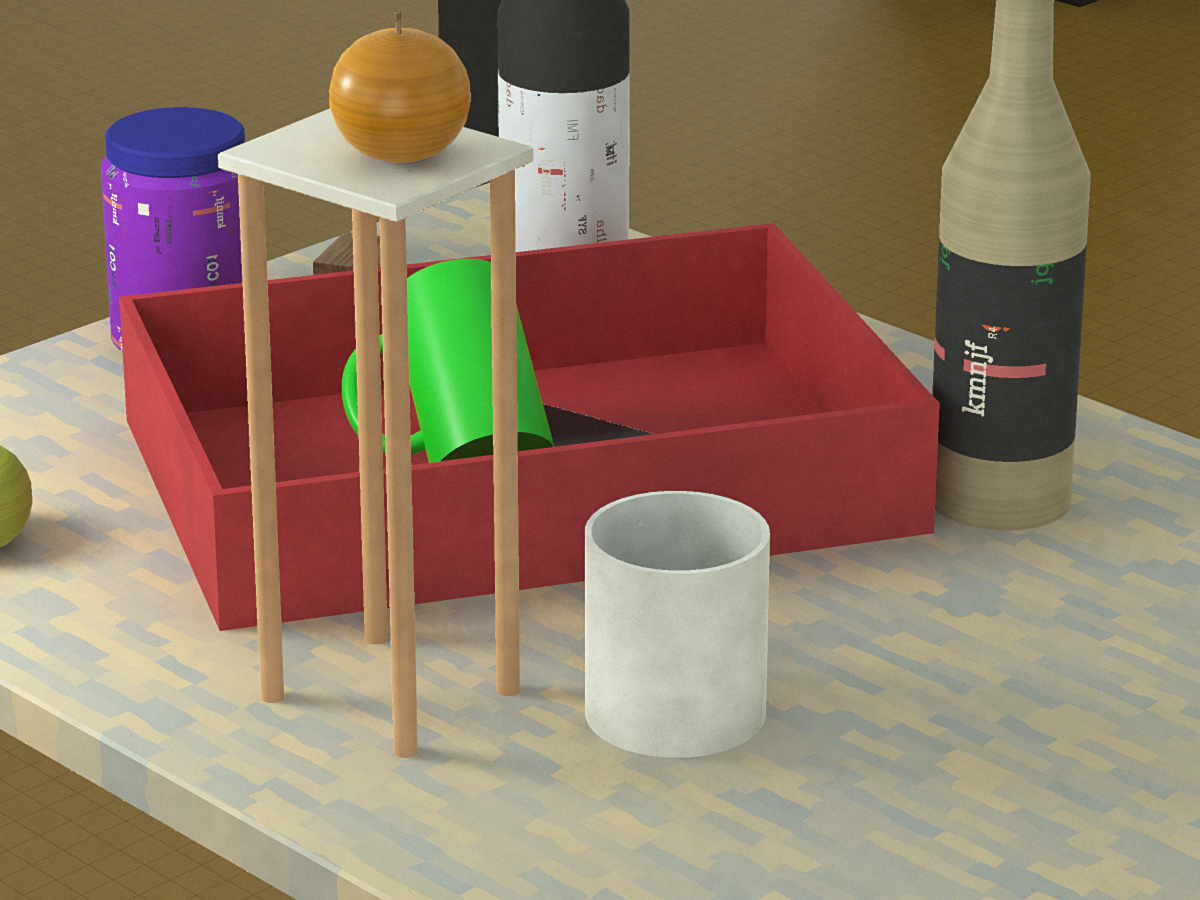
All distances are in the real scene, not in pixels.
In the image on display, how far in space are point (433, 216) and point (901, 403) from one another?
523 millimetres

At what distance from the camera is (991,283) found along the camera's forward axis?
6.256 ft

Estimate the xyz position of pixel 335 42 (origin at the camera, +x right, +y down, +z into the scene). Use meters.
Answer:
(-0.345, -0.532, 4.887)

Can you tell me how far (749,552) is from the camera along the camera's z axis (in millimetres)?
1774

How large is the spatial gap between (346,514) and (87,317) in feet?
7.408

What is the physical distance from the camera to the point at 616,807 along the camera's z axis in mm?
1708

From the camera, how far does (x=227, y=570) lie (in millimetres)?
1850

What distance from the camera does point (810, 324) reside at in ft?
6.875

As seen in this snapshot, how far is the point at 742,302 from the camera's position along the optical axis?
216.3cm

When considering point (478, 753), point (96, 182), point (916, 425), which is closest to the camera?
point (478, 753)

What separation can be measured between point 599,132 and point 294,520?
15.72 inches

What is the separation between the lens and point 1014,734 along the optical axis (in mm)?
1769

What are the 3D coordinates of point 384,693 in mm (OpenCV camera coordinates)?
(-104, 117, 1805)

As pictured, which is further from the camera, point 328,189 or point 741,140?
point 741,140

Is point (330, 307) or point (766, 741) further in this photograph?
point (330, 307)

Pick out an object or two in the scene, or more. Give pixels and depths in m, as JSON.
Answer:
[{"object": "mug", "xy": [676, 626], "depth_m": 1.720}]

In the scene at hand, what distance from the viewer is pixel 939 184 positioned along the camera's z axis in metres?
4.426

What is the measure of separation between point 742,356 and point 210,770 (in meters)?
0.537
